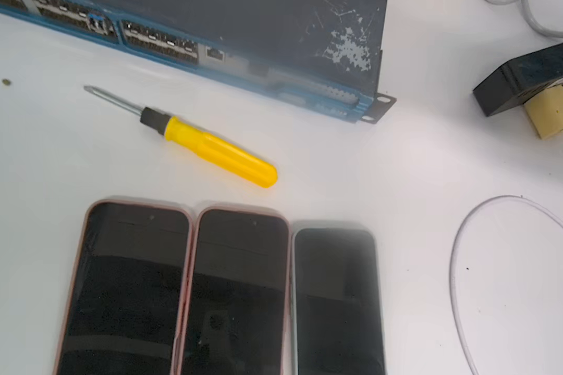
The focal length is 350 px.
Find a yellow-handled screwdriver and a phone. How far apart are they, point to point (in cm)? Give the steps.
Yellow-handled screwdriver: at (211, 148), depth ≈ 27.6 cm
Phone: at (340, 369), depth ≈ 26.6 cm
Gap in the image plane ≈ 18.8 cm
Depth gap = 27.6 − 26.6 = 1.0 cm
Straight-line distance = √(gap in the image plane² + depth gap²) = √(18.8² + 1.0²) = 18.8 cm
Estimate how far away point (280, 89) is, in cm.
30.5
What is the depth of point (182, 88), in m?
0.30
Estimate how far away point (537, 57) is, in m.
0.34
